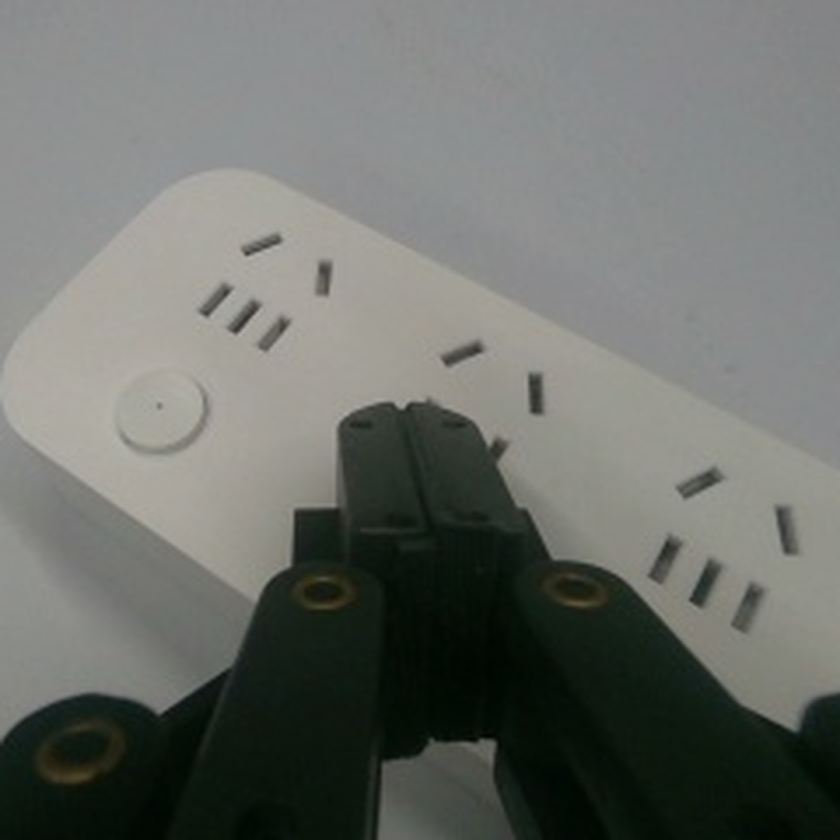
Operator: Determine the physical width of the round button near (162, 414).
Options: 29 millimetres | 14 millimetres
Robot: 14 millimetres
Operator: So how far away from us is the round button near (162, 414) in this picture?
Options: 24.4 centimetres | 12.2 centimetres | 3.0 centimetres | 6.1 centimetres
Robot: 12.2 centimetres
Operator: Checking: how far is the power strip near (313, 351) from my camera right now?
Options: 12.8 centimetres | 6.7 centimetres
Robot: 12.8 centimetres
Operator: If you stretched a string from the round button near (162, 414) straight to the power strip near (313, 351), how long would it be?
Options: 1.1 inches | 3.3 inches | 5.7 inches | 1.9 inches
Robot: 1.1 inches
